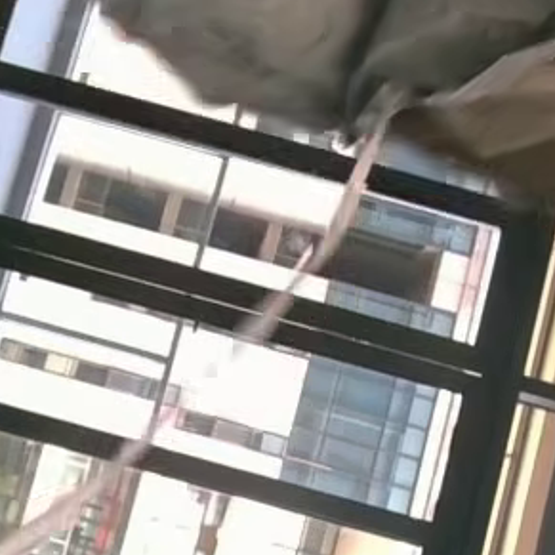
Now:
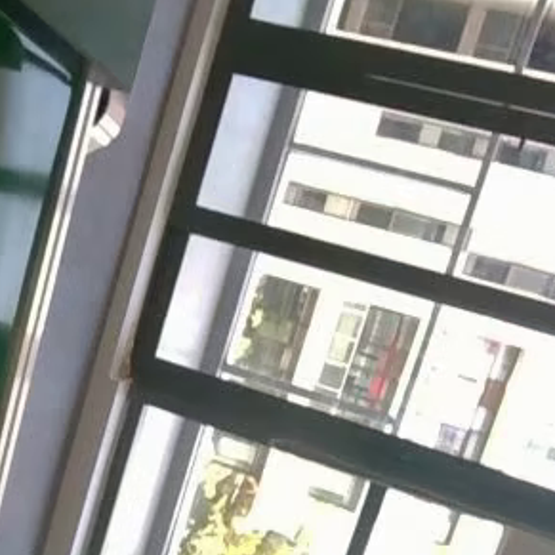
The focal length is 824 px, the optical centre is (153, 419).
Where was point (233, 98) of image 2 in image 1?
out of view
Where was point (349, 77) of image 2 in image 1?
[47, 260]
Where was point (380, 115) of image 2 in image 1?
[74, 295]
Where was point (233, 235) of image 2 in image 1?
out of view
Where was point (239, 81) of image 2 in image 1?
out of view
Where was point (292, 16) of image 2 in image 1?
out of view
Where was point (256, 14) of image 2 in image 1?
out of view
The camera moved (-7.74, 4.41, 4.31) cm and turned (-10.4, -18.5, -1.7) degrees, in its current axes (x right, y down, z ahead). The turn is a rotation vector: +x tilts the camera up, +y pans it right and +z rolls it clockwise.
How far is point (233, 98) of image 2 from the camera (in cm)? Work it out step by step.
Same point in image 1: out of view, so can't triangulate
Depth by eye ≈ 270.4 cm
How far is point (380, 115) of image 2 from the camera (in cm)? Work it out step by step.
Same point in image 1: (74, 295)
Lens distortion: small
Corrected for the turn = (74, 295) rotated by (10.4, 18.5, 1.7) degrees = (353, 131)
Disparity in x = 353 − 380 = -27 px
Pixels from centre = 353 − 153 = 200 px
Depth = (focal length × move right − pixels from centre × move ahead) ÷ disparity = (824 × (-7.74) − 200 × 4.31) ÷ (-27) = (-6377.76 − 862) ÷ (-27) = -7239.76 ÷ (-27) = 268.1 cm
